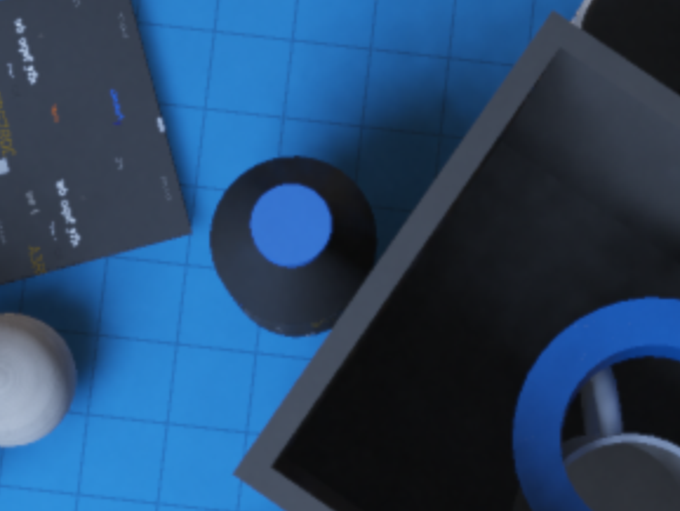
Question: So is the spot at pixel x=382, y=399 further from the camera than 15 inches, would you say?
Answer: Yep

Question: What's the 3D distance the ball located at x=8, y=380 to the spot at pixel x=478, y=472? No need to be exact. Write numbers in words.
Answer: Nine inches

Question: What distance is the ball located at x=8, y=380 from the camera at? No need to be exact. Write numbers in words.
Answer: Thirty-one inches

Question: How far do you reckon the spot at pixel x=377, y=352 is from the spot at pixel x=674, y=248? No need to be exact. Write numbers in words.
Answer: Six inches

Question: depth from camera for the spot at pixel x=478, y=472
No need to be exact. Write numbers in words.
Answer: Thirty-three inches

